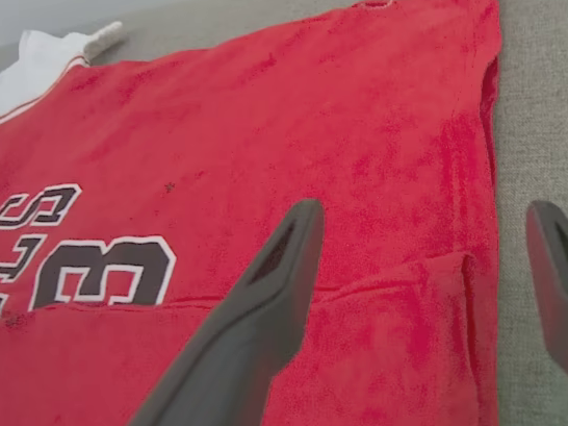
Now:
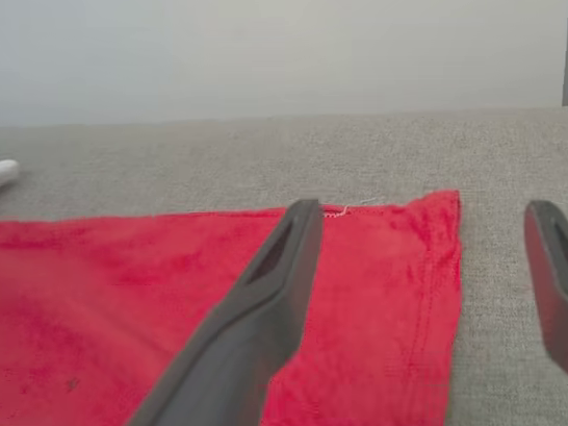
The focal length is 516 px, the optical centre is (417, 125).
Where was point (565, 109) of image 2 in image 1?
out of view
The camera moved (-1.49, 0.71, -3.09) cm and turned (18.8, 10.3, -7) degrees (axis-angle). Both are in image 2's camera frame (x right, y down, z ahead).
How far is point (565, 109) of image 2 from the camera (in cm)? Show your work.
Same point in image 1: out of view, so can't triangulate
Depth by eye ~ 35.0 cm
